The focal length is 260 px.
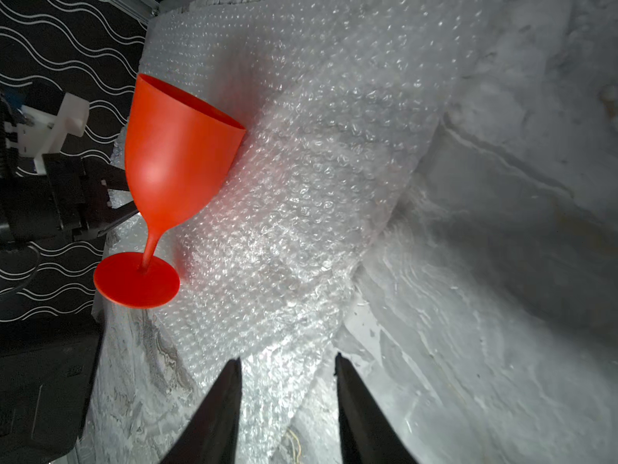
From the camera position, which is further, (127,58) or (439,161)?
(127,58)

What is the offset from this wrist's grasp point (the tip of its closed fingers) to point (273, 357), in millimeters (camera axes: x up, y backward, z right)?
(-34, -90, -20)

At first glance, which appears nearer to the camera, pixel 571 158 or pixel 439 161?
pixel 571 158

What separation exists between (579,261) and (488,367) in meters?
0.052

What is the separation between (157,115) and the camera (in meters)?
0.166

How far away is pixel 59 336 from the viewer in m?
0.348

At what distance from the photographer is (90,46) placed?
38.0cm

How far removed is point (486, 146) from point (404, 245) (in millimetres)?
55

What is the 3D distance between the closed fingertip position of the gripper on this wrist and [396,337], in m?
0.068

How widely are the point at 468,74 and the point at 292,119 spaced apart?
108 mm

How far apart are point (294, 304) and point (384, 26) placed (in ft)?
0.556

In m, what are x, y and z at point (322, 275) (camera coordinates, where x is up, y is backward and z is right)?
(-0.026, -0.167, 0.008)

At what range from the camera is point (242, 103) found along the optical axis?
224 millimetres

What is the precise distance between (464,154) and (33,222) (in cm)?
33.8

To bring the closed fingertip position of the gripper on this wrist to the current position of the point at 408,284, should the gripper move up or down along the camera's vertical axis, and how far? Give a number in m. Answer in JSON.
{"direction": "up", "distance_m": 0.024}

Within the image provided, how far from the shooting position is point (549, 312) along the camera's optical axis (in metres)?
0.109

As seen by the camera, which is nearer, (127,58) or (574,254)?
(574,254)

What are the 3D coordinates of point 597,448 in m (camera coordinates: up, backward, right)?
(-0.071, -0.100, 0.100)

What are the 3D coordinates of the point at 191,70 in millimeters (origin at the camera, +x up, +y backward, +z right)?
(171, -283, -135)

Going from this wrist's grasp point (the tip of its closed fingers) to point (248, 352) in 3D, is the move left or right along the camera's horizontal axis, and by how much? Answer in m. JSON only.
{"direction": "left", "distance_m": 0.041}

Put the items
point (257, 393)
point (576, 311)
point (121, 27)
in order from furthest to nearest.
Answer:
point (121, 27)
point (257, 393)
point (576, 311)

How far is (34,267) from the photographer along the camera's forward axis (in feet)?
1.332

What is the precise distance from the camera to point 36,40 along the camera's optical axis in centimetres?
33.7

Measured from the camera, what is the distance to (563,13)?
112mm

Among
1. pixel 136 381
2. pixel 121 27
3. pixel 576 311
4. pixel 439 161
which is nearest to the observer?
pixel 576 311

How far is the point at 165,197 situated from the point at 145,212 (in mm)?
27

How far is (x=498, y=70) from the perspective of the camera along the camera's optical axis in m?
0.123
